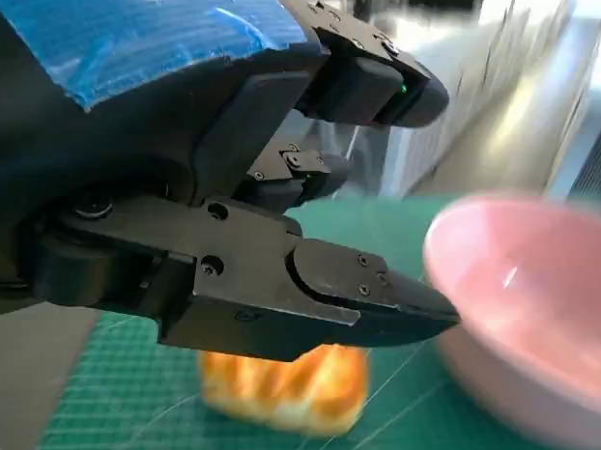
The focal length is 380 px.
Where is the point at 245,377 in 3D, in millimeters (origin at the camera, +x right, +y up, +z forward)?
(-33, -91, 225)

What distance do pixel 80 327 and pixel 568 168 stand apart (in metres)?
1.257

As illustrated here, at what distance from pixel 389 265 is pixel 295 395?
191 mm

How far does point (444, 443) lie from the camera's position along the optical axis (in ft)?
0.771

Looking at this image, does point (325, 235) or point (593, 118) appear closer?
point (325, 235)

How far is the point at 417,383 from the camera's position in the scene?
10.60 inches

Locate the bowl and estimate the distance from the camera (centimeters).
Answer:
[532,304], 31.3 centimeters

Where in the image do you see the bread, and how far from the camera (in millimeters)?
(286, 386), 221 millimeters

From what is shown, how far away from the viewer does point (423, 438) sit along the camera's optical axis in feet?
0.777

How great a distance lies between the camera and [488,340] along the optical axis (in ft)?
0.623

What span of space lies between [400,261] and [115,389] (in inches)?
10.64

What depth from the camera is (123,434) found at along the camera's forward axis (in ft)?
0.762

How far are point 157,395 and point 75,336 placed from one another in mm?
90

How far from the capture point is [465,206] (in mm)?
298

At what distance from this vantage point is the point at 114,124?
0.172 feet

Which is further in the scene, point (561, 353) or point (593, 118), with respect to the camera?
point (593, 118)

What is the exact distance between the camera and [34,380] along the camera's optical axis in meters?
0.259

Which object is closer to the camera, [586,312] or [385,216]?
[586,312]

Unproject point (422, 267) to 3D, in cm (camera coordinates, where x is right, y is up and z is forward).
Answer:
(12.0, -4.2, 37.3)
